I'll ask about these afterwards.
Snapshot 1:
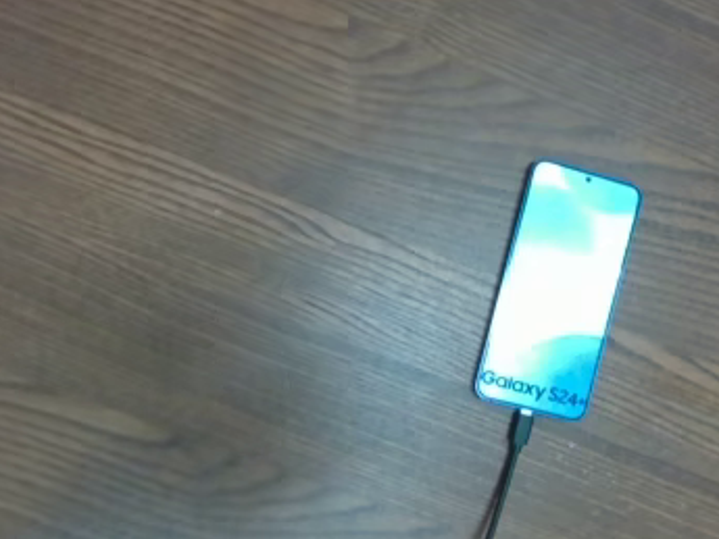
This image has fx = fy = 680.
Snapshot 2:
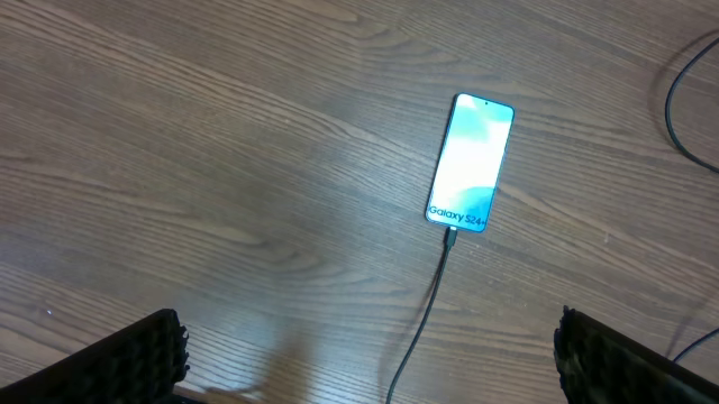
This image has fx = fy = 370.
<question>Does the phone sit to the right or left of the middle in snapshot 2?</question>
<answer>right</answer>
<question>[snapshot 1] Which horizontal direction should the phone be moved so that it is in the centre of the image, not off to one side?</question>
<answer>left</answer>
